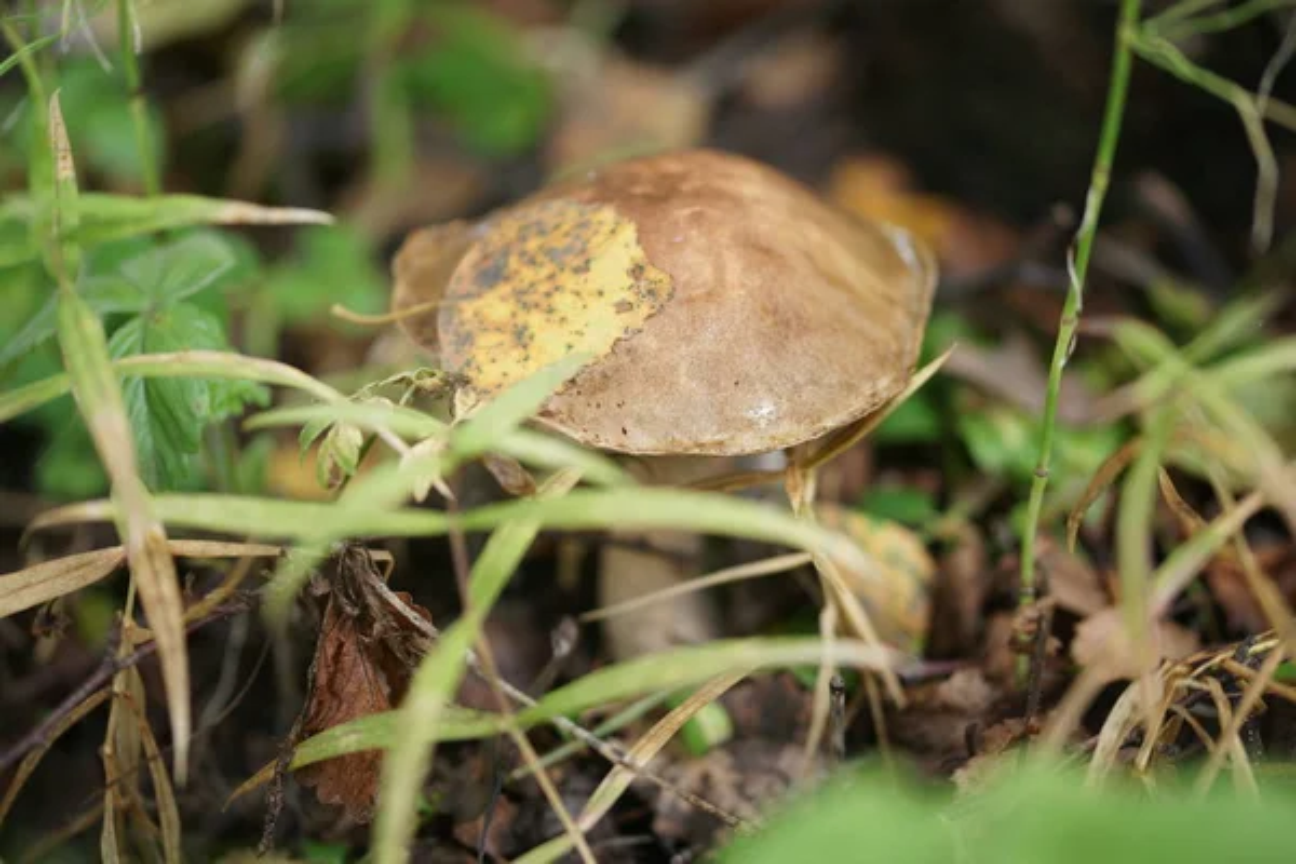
Estimate depth: the green leaf at pixel 176,398. Give it in mm.
Answer: Its depth is about 258 mm.
Estimate depth: the brown mushroom cap. Give it in mm.
Answer: Its depth is about 256 mm.
Estimate depth: the green grass blade at pixel 500,513. Give it in mm.
Answer: Its depth is about 209 mm.
Estimate depth: the dry grass blade at pixel 122,471. Give it in mm.
Answer: Its depth is about 206 mm.
Estimate depth: the surface at 592,307. Give it in mm.
Answer: Its depth is about 259 mm.
Estimate depth: the brown dead leaf at pixel 357,679. Give it in mm.
Answer: Its depth is about 247 mm.
Between the green grass blade at pixel 500,513 and the brown dead leaf at pixel 357,679, how far is it (mm)?
Answer: 54 mm
Q: distance between the green leaf at pixel 176,398 and the dry grass blade at pixel 122,471 (mm)?
Answer: Roughly 53 mm in a straight line.
